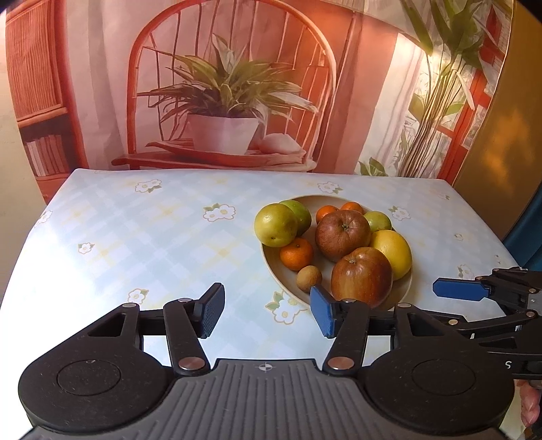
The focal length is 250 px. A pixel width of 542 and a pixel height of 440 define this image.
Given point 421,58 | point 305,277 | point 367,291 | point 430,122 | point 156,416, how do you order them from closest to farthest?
point 156,416, point 367,291, point 305,277, point 421,58, point 430,122

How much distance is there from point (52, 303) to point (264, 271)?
0.260 metres

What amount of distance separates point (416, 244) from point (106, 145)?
626 millimetres

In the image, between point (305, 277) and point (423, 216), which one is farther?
point (423, 216)

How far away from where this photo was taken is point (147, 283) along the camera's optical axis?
0.829ft

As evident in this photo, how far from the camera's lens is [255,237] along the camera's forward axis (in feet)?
1.059

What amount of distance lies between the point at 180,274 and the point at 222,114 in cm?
32.8

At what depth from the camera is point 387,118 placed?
1.640 ft

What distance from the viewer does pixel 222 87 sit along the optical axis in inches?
16.30

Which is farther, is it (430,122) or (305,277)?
(430,122)

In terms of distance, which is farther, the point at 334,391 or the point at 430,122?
the point at 430,122

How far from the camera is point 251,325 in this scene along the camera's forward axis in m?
0.237

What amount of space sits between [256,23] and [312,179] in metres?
0.305

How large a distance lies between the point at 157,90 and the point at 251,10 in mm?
227

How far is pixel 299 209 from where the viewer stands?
300mm

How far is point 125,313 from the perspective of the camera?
8.3cm

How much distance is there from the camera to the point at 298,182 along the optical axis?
17.09 inches

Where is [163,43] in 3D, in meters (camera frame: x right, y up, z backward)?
(-0.178, 0.326, -0.332)

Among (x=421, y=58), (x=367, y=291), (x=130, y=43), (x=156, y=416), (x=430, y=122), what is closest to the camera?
(x=156, y=416)

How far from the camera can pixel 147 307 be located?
0.762 feet

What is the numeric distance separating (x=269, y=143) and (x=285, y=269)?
12.64 inches

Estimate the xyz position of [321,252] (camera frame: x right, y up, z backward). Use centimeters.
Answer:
(6.4, -2.7, -28.1)

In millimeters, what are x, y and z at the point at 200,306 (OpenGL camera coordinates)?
(-27, -33, -101)
